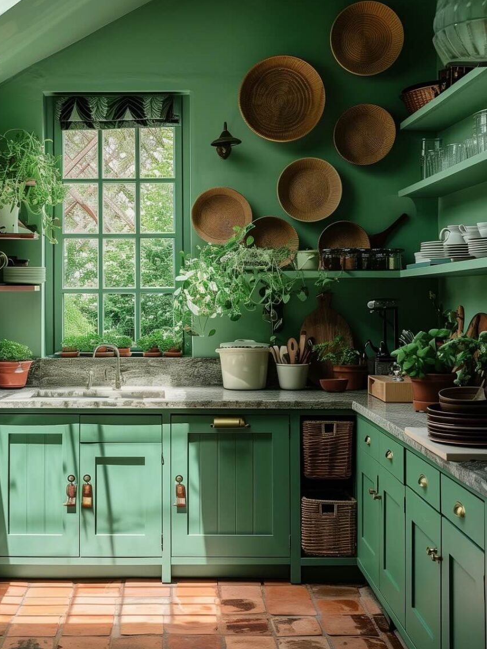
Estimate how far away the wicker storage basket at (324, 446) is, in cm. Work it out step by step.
Edges: (327, 420), (327, 480)
Physical size ≈ 29.2 cm
Apparent size = 480 - 420 = 60 px
Focal length ≈ 750 px
Depth = focal length · physical size / apparent size = 750 · 29.2 / 60 = 365.0 cm
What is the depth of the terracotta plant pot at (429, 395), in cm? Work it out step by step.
Edges: (411, 384), (453, 384)
Physical size ≈ 18.1 cm
Apparent size = 453 - 411 = 42 px
Depth = focal length · physical size / apparent size = 750 · 18.1 / 42 = 323.2 cm
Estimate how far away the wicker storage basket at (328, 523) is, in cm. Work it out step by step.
Edges: (328, 499), (328, 557)
Physical size ≈ 28.2 cm
Apparent size = 557 - 499 = 58 px
Depth = focal length · physical size / apparent size = 750 · 28.2 / 58 = 364.7 cm
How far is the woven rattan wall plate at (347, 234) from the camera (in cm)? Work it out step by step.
Edges: (317, 243), (369, 239)
Physical size ≈ 30.4 cm
Apparent size = √((369 - 317)² + (243 - 239)²) = 52 px
Depth = focal length · physical size / apparent size = 750 · 30.4 / 52 = 438.5 cm
